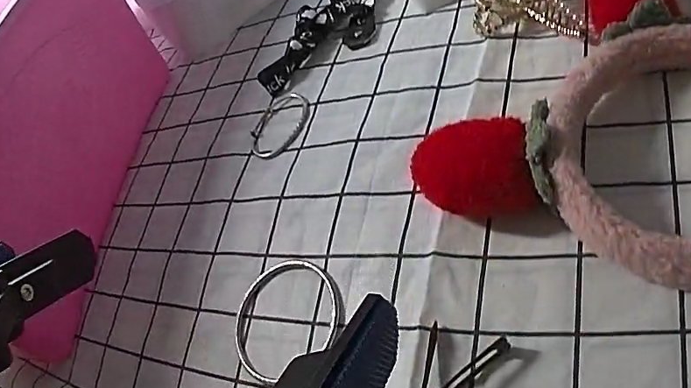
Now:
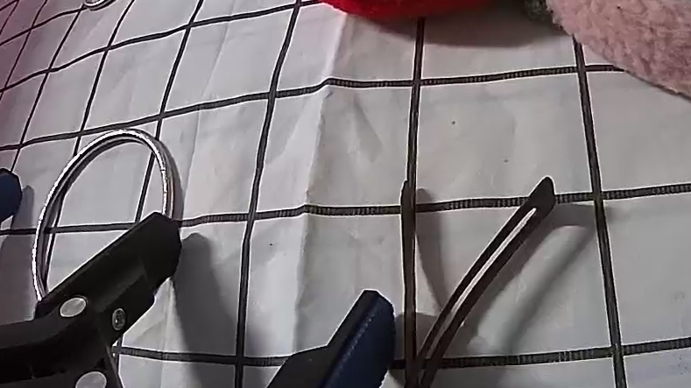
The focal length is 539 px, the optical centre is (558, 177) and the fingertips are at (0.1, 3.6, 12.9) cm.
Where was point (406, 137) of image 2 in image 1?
[476, 291]
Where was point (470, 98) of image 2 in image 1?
[512, 271]
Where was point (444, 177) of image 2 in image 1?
[494, 317]
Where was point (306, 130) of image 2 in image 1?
[420, 280]
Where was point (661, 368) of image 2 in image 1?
out of view
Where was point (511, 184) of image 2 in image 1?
[531, 324]
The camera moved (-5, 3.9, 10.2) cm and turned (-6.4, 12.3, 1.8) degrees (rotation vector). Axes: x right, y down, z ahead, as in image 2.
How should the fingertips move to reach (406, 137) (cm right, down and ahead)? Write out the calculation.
Match in image 1: (476, 291)
Lens distortion: small
Corrected for the turn = (476, 291) rotated by (6.4, -12.3, -1.8) degrees = (357, 238)
Parallax in y = 238 - 137 = 101 px
Pixels from centre = 238 - 177 = 61 px
Depth = (focal length * move down - pixels from centre * move ahead) / parallax = (539 * 3.9 - 61 * 10.2) / 101 = (2102.1 - 622.2) / 101 = 1479.9 / 101 = 14.7 cm
Right of the camera: about -4.3 cm
Down from the camera: about -1.1 cm
From the fingertips = (right, down, depth) - fingertips = (-4.3, -1.1, 14.7) - (0.1, 3.6, 12.9) = (-4.4, -4.7, 1.8) cm
Would the fingertips close on that exact spot? no
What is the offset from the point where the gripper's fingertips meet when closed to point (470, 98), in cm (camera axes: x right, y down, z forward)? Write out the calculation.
Match in image 1: (512, 271)
Lens distortion: small
Corrected for the turn = (512, 271) rotated by (6.4, -12.3, -1.8) degrees = (395, 216)
Parallax in y = 216 - 98 = 118 px
Pixels from centre = 216 - 177 = 39 px
Depth = (focal length * move down - pixels from centre * move ahead) / parallax = (539 * 3.9 - 39 * 10.2) / 118 = (2102.1 - 397.8) / 118 = 1704.3 / 118 = 14.4 cm
Right of the camera = (x - centre x) * depth / focal length = (470 - 558) * 14.4 / 539 = -2.4 cm
Down from the camera = (y - centre y) * depth / focal length = (98 - 177) * 14.4 / 539 = -2.1 cm
From the fingertips = (right, down, depth) - fingertips = (-2.4, -2.1, 14.4) - (0.1, 3.6, 12.9) = (-2.5, -5.7, 1.5) cm
Would the fingertips close on that exact spot? no
